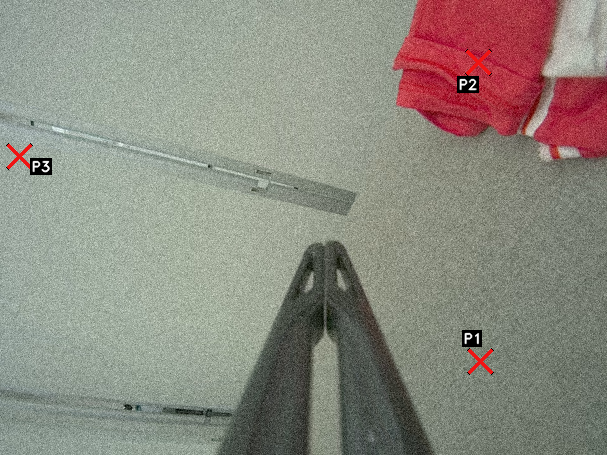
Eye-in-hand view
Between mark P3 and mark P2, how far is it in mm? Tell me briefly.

About 946 mm.

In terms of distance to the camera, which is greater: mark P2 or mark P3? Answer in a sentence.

Mark P3 is the farther one.

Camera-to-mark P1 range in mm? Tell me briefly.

Somewhere near 174 mm.

